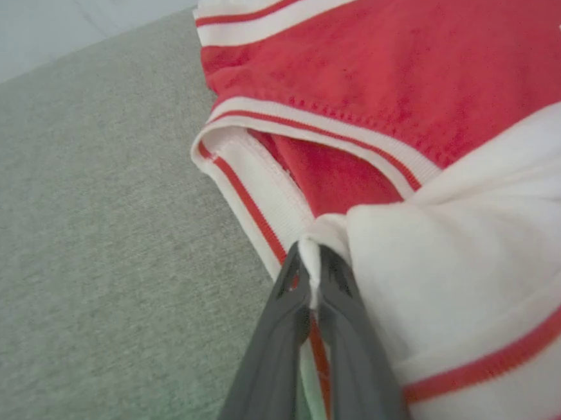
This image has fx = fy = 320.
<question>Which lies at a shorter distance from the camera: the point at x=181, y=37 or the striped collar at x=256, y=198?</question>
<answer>The striped collar at x=256, y=198.</answer>
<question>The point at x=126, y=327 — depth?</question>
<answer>10.7 cm.</answer>
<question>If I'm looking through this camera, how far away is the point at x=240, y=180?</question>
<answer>12.0 cm.</answer>
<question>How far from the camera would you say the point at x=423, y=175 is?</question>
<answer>10.1 cm.</answer>
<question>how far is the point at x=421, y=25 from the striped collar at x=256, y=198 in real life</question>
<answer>11.1 cm.</answer>
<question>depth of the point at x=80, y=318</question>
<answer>11.4 cm.</answer>
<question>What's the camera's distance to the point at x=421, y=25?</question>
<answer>13.5 cm.</answer>
